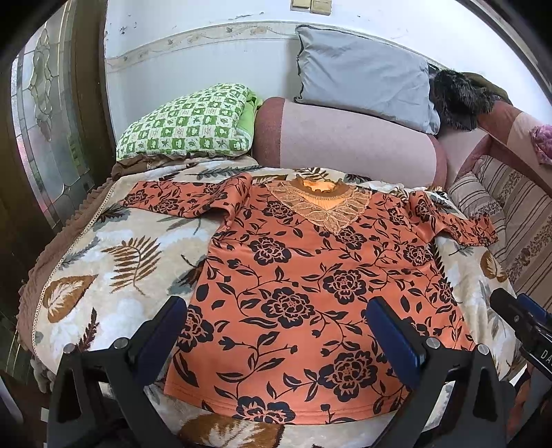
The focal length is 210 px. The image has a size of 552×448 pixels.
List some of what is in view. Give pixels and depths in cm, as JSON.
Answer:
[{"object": "orange floral blouse", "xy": [311, 286], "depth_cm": 33.3}, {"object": "leaf-print blanket", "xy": [114, 262], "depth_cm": 33.3}]

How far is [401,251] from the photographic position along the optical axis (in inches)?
16.09

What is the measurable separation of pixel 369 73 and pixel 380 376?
926 mm

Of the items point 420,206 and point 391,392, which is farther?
point 420,206

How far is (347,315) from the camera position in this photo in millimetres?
291

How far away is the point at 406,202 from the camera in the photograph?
54.3 cm

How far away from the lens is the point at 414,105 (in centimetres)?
61.0

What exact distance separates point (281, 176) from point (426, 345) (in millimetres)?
600

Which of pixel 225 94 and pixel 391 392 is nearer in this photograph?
pixel 391 392

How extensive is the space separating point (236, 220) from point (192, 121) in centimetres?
39.5

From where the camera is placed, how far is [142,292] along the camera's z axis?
0.943ft

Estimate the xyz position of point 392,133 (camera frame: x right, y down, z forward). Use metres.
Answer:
(0.440, -0.386, 0.639)

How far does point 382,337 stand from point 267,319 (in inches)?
8.53

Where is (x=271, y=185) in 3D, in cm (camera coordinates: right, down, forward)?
(-1.0, -14.0, 56.4)

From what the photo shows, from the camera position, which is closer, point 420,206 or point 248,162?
point 420,206

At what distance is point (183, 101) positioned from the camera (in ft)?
1.980

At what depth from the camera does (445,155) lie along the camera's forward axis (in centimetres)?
66.2

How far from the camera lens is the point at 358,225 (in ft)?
1.508
